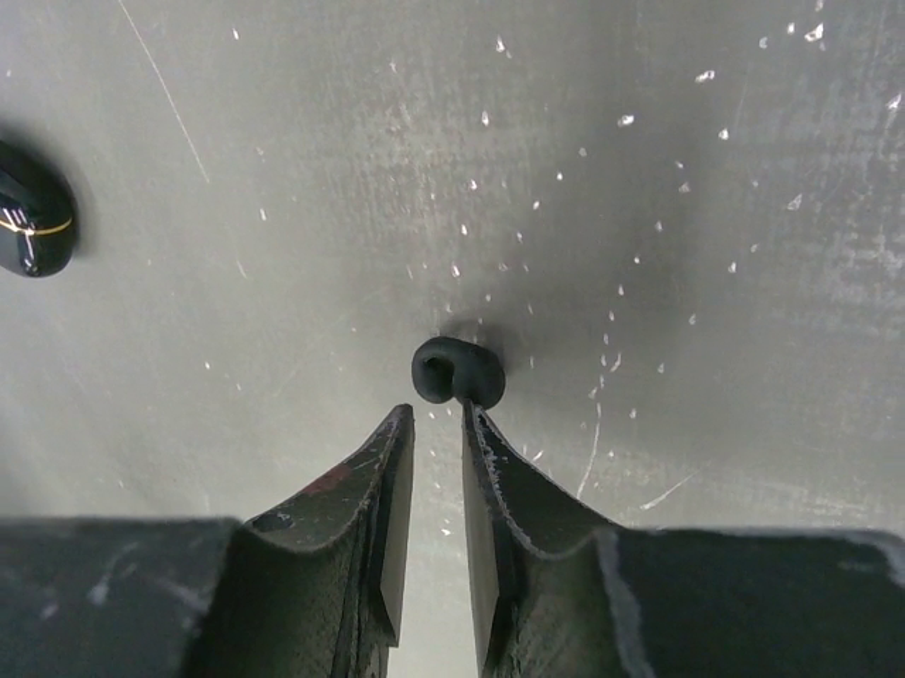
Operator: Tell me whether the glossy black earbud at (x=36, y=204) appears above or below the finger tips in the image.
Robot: above
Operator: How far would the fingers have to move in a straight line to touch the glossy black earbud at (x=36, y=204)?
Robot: approx. 161 millimeters
